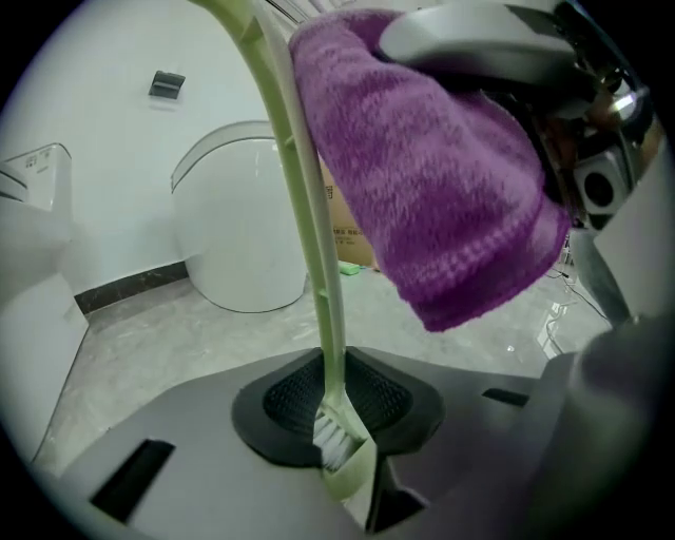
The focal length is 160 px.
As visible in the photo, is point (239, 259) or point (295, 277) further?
point (295, 277)

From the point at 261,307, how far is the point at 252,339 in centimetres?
10.8

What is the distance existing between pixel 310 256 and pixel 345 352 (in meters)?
0.067

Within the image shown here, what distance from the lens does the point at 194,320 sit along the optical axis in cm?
35.4

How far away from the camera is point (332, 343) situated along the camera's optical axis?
0.095 metres

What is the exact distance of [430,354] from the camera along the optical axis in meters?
0.257

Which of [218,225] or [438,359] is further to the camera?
[218,225]

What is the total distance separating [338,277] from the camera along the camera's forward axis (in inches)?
3.37

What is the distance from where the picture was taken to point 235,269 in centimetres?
35.3

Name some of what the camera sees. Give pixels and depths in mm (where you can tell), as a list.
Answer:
- cloth [432,190]
- pale green toilet brush [315,264]: 86 mm

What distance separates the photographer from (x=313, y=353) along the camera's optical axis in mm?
95

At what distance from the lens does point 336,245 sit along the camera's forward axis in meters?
0.940

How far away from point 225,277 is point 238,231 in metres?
0.137

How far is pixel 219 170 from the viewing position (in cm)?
26.1

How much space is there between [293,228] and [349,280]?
1.211 ft

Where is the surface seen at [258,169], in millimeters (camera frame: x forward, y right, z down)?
(279, -156, -209)

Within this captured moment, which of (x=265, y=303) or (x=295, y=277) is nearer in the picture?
(x=265, y=303)

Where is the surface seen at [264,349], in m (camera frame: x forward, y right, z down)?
(0.281, -0.139, 0.160)
